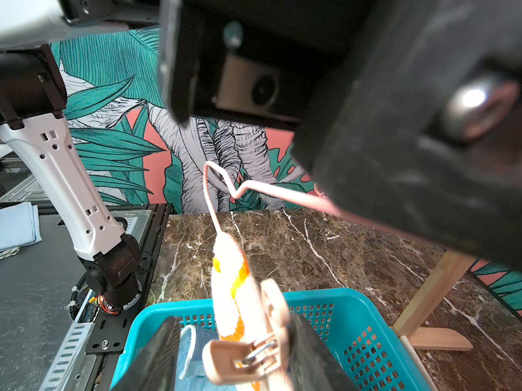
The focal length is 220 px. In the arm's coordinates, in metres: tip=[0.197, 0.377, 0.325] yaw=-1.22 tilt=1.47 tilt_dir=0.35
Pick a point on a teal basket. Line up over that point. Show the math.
Teal basket: pixel (343, 316)
Spot straight below the gripper: below the image
Offset right in the image ≈ 0.182 m
Offset up in the image ≈ 0.148 m
Image right, in the arm's axes = (cos(yaw), sin(yaw)) = (cos(-1.22), sin(-1.22)) = (0.344, -0.939)
Image up, in the arm's axes = (-sin(yaw), cos(yaw)) = (0.939, 0.344)
Move = offset right × image right + offset up × image up = 0.182 × (0.344, -0.939) + 0.148 × (0.939, 0.344) = (0.202, -0.120) m
New position = tip + move = (0.197, 0.377) + (0.202, -0.120) = (0.399, 0.257) m
Length of the move = √(0.202² + (-0.120)²) = 0.235 m
Lined up already (within 0.02 m)? 0.235 ≥ 0.02, so no
